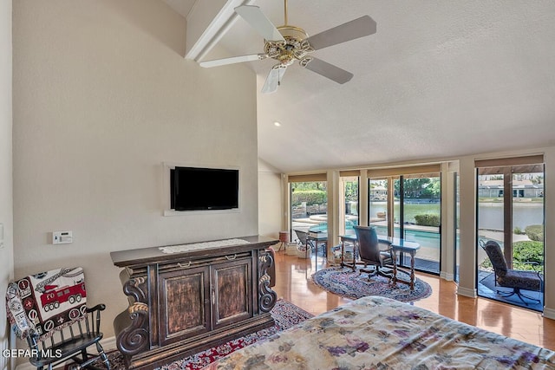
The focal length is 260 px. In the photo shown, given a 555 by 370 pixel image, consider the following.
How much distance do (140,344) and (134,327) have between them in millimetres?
155

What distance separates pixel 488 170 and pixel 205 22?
4.50 meters

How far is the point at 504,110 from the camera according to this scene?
2980 millimetres

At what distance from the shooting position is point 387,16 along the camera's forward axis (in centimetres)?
230

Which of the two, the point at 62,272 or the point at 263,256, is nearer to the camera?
the point at 62,272

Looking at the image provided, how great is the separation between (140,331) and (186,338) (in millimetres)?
426

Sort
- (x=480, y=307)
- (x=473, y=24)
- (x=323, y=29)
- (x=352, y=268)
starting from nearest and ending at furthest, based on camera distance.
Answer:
(x=473, y=24), (x=323, y=29), (x=480, y=307), (x=352, y=268)

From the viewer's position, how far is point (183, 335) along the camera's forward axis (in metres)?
2.45

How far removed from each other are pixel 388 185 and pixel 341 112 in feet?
8.74

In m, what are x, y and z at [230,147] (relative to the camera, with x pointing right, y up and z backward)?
(-0.61, 0.48, -3.33)

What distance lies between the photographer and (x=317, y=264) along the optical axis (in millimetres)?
5887

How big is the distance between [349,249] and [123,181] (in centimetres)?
459

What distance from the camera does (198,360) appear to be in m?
2.40

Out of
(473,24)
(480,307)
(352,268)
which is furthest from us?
(352,268)

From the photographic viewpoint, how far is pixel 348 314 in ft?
5.91

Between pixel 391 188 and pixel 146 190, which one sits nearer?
pixel 146 190

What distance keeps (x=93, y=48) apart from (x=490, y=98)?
4.16 metres

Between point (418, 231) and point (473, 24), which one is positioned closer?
point (473, 24)

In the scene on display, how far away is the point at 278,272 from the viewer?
5.34 meters

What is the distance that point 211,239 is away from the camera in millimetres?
3154

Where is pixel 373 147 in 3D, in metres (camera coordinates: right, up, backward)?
(1.76, 0.68, -4.77)

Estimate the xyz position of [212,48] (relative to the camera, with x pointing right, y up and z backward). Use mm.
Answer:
(-758, 1607, -3051)

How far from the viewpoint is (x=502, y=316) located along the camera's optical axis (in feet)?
11.0
